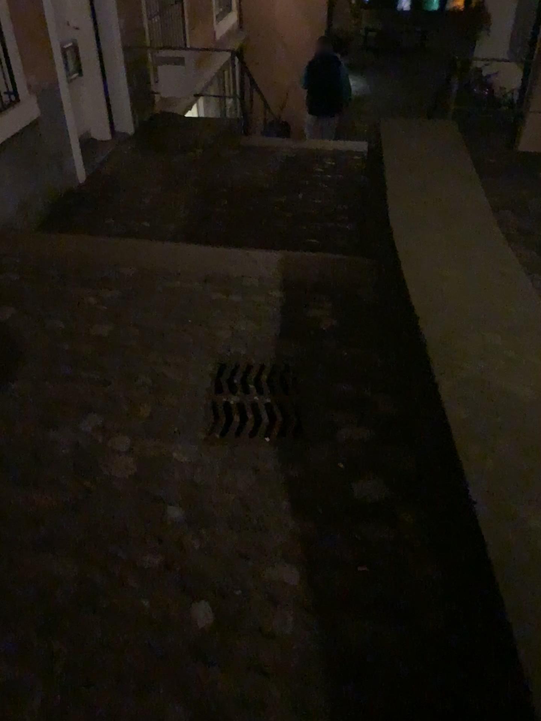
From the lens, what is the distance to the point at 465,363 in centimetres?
197

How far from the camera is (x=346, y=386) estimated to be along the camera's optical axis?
95.5 inches

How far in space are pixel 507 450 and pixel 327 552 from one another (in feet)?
1.95

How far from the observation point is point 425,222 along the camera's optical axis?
2748 mm

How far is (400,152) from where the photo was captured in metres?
3.52

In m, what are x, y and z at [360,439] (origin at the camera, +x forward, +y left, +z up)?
(2.17, -0.33, -0.31)

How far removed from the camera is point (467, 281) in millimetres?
2361

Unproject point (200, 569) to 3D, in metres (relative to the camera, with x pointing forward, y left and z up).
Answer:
(1.74, 0.20, -0.63)

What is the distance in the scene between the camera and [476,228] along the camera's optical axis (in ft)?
8.83

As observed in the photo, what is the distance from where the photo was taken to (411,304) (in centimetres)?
232

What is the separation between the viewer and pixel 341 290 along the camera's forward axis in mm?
3000

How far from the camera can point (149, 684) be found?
1.48 metres

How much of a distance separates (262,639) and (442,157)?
2.74 metres

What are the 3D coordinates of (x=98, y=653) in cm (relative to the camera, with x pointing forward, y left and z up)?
(155, 44, -78)
